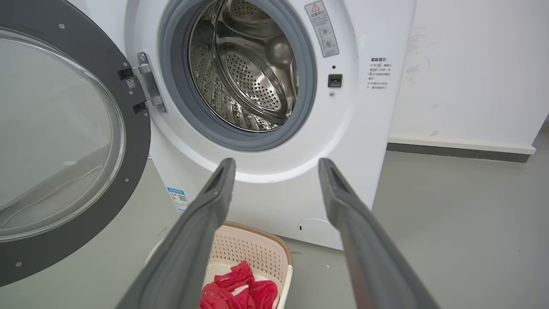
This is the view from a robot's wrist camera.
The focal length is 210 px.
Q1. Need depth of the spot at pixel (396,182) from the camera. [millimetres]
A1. 823 mm

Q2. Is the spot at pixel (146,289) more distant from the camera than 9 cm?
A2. no

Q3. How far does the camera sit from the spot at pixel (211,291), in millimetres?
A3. 491 mm

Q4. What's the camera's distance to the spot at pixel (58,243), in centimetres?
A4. 41.2 cm

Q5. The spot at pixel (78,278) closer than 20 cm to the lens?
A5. no

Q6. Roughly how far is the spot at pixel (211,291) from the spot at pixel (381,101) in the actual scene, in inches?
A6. 21.2 in

